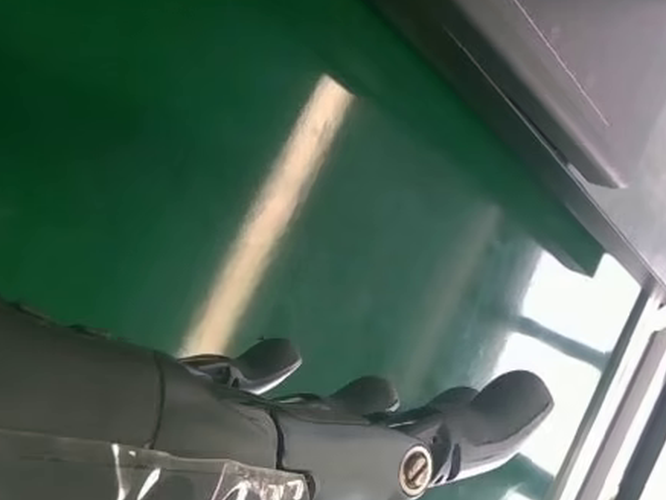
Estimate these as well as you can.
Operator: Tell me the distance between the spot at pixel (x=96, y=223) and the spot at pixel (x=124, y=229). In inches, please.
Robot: 0.5 inches
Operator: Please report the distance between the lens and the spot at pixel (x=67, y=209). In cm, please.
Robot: 26.8 centimetres
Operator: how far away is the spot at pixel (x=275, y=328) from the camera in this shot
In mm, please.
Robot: 354 millimetres
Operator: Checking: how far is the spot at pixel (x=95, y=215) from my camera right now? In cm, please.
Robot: 27.6 centimetres
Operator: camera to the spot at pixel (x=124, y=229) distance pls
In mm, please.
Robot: 286 millimetres
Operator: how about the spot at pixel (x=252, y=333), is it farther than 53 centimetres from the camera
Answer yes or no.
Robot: no
